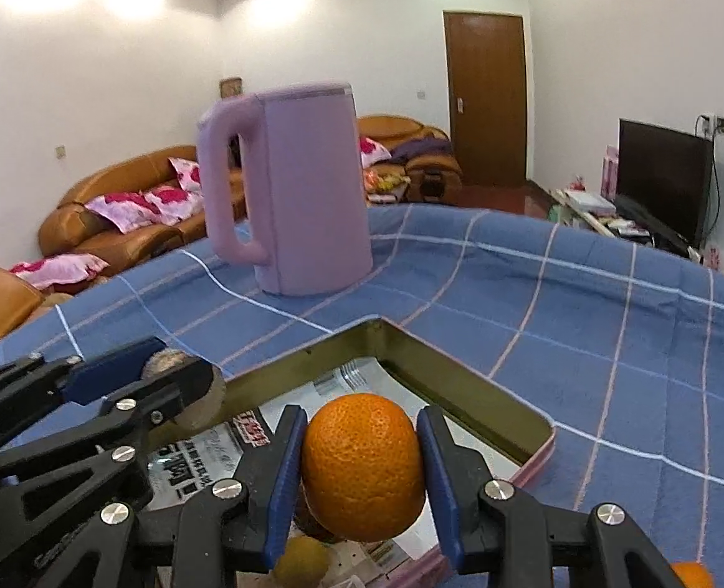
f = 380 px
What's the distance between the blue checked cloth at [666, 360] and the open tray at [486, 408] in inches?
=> 7.6 in
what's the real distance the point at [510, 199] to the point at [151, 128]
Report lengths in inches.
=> 140.4 in
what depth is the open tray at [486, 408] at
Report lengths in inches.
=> 8.0 in
